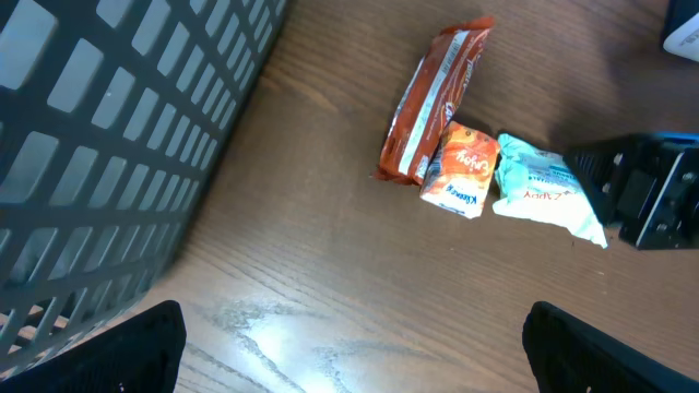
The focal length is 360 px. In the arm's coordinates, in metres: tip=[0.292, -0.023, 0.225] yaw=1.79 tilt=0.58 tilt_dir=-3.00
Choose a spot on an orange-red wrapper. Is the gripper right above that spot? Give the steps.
Orange-red wrapper: pixel (430, 102)
Going straight down, the gripper lands at: (338, 263)
Gap right in the image ≈ 0.079 m
Gap up in the image ≈ 0.142 m
Image right, in the arm's axes = (cos(yaw), sin(yaw)) = (cos(1.79), sin(1.79)) = (-0.217, 0.976)
Image up, in the arm's axes = (-sin(yaw), cos(yaw)) = (-0.976, -0.217)
Move = gap right · image right + gap up · image up = 0.079 · (-0.217, 0.976) + 0.142 · (-0.976, -0.217) = (-0.156, 0.046) m
New position = tip + move = (0.292, -0.023) + (-0.156, 0.046) = (0.136, 0.023) m
Distance to move = √((-0.156)² + 0.046²) = 0.163 m
Lined up (within 0.02 m)? 0.163 ≥ 0.02, so no
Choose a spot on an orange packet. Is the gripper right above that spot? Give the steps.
Orange packet: pixel (462, 167)
Going straight down, the gripper lands at: (338, 263)
Gap right in the image ≈ 0.106 m
Gap up in the image ≈ 0.084 m
Image right, in the arm's axes = (cos(yaw), sin(yaw)) = (cos(1.79), sin(1.79)) = (-0.217, 0.976)
Image up, in the arm's axes = (-sin(yaw), cos(yaw)) = (-0.976, -0.217)
Move = gap right · image right + gap up · image up = 0.106 · (-0.217, 0.976) + 0.084 · (-0.976, -0.217) = (-0.105, 0.085) m
New position = tip + move = (0.292, -0.023) + (-0.105, 0.085) = (0.187, 0.062) m
Distance to move = √((-0.105)² + 0.085²) = 0.135 m
Lined up (within 0.02 m)? 0.135 ≥ 0.02, so no
